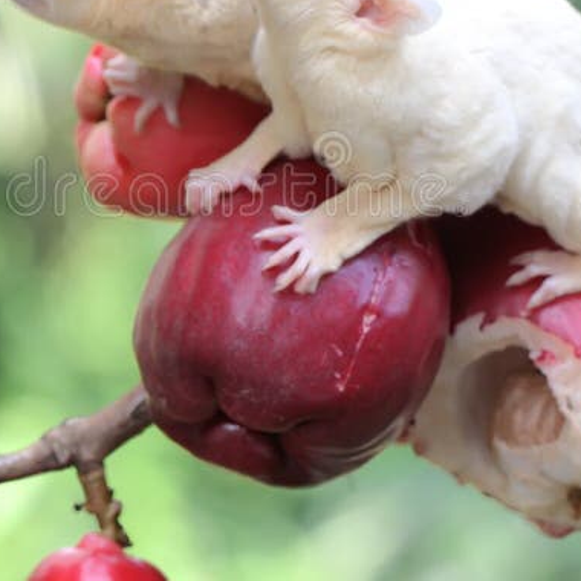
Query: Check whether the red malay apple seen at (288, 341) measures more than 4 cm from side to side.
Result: yes
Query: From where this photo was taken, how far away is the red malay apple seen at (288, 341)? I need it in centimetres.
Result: Depth: 47.1 cm.
